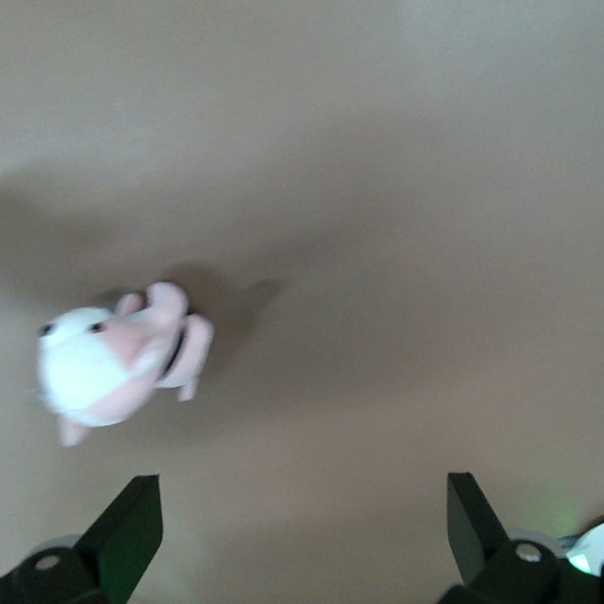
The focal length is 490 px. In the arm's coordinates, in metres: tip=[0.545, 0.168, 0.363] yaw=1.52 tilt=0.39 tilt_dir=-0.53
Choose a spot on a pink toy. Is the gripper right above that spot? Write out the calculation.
Pink toy: at (105, 359)
Where the gripper would land: (387, 204)
Error right in the image ≈ -0.240 m
Error up in the image ≈ -0.110 m
Image right, in the arm's axes = (cos(yaw), sin(yaw)) = (cos(1.52), sin(1.52)) = (0.051, 0.999)
Image up, in the arm's axes = (-sin(yaw), cos(yaw)) = (-0.999, 0.051)
Move = error right · image right + error up · image up = -0.240 · (0.051, 0.999) + (-0.110) · (-0.999, 0.051) = (0.098, -0.245) m
New position = tip + move = (0.545, 0.168) + (0.098, -0.245) = (0.643, -0.077) m
Length of the move = √(0.098² + (-0.245)²) = 0.264 m
Lined up (within 0.02 m)? 0.264 ≥ 0.02, so no
